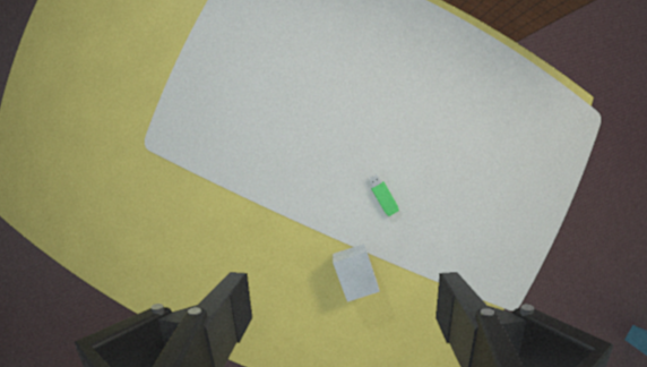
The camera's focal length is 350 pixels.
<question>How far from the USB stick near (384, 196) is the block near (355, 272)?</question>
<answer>96 millimeters</answer>
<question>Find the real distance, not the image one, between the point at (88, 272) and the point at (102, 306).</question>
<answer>1086 millimeters</answer>
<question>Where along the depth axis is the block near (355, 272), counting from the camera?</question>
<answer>390 millimeters</answer>
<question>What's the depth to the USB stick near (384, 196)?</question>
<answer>407 millimeters</answer>
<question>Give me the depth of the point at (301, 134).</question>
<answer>412 millimeters</answer>
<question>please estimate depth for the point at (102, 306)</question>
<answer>1249 millimeters</answer>
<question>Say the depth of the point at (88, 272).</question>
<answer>445 millimeters</answer>
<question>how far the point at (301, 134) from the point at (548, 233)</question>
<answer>365 millimeters</answer>
